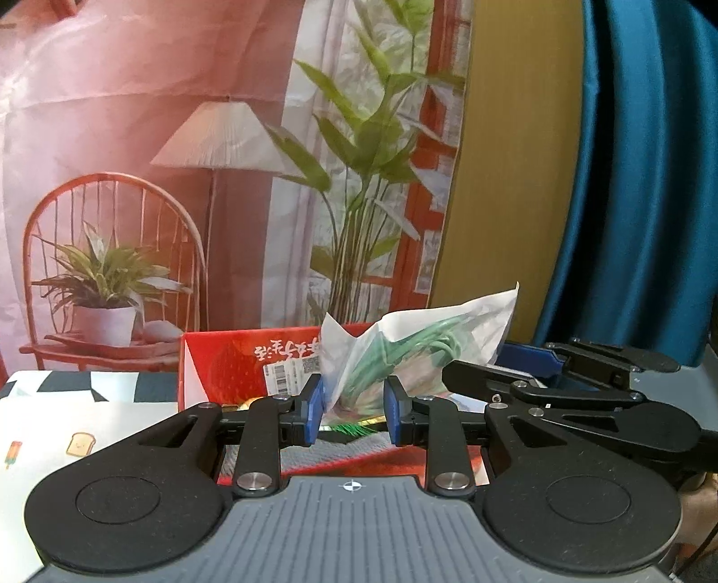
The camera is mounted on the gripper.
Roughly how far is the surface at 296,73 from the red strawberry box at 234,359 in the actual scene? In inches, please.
roughly 19.2 in
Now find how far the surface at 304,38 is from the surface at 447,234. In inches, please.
roughly 20.4 in
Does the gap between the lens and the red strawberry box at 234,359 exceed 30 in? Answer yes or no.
no
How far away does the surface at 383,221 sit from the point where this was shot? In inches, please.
roughly 26.3 in
